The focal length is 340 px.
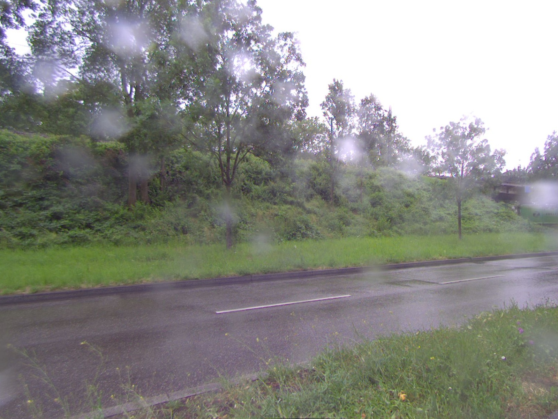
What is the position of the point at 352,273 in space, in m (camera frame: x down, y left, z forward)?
(2.11, -2.54, 11.71)

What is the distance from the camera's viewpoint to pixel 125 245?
13.7m

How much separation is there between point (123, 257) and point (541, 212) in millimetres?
51814

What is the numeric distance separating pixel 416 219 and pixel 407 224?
2746mm

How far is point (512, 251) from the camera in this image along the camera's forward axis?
15793 mm

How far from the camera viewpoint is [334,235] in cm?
1826

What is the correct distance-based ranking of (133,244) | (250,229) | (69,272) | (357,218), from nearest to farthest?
(69,272)
(133,244)
(250,229)
(357,218)

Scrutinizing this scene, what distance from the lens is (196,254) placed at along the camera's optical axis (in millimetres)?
12427

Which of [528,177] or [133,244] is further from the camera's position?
[528,177]

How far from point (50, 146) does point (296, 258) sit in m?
15.5

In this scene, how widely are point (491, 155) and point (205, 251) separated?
16.8 m

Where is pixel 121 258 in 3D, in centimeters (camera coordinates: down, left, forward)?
(147, 485, 1102)

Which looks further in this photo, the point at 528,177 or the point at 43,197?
the point at 528,177

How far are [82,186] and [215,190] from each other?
21.4 ft

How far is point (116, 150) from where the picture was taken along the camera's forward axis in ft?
72.1

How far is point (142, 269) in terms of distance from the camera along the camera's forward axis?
9263 millimetres

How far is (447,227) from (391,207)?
4.31 meters

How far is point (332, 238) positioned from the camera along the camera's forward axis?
16735mm

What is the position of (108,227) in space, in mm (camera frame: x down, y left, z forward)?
(713, 7096, 14914)

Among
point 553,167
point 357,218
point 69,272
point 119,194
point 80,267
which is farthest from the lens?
point 553,167

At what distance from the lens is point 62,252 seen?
37.9 feet

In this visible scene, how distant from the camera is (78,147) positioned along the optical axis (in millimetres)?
19494

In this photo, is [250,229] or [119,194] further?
[119,194]
